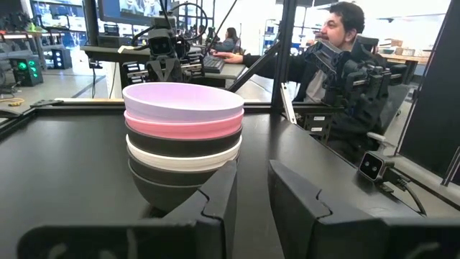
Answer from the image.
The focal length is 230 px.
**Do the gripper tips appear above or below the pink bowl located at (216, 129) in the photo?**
below

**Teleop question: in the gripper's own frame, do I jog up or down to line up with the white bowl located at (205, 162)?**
down

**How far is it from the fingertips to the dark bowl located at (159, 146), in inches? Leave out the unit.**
6.5

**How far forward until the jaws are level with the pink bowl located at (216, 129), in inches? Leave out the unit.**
5.7

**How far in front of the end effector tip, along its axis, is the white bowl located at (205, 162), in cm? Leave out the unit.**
13.8

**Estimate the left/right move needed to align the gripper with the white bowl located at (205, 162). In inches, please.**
left 1.6

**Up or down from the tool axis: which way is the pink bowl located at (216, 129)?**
down

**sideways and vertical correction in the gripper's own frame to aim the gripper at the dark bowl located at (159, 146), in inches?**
left 3.5, then down 1.8

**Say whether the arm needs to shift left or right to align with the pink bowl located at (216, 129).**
left

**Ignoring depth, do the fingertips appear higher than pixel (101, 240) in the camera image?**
yes

